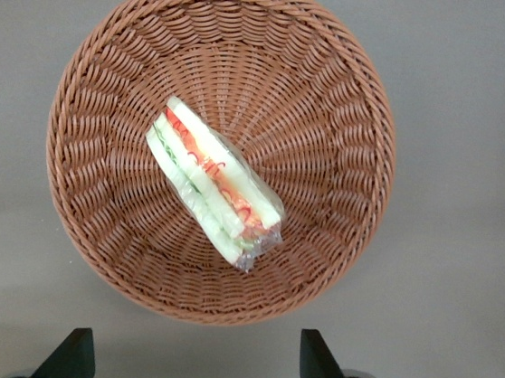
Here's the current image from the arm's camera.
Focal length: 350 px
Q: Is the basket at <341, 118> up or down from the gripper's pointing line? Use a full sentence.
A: To aim directly at the basket at <341, 118>, the end effector must shift, in its own frame, up.
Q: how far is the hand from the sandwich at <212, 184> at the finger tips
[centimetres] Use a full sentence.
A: The gap between the jaw tips and the sandwich at <212, 184> is about 11.9 centimetres.
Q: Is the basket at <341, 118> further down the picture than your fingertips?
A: No.
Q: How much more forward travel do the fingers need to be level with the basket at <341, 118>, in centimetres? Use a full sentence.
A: In the pointing direction, the distance still to close between the jaws and the basket at <341, 118> is 16.9 centimetres.
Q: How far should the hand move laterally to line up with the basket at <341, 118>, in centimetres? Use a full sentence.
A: Laterally, the basket at <341, 118> lies away from the gripper tips by 11.6 centimetres right.
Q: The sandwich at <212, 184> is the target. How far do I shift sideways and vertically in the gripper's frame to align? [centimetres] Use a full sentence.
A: The sideways and vertical offset from the gripper's axis to the sandwich at <212, 184> is 0.3 centimetres right and 6.4 centimetres up.
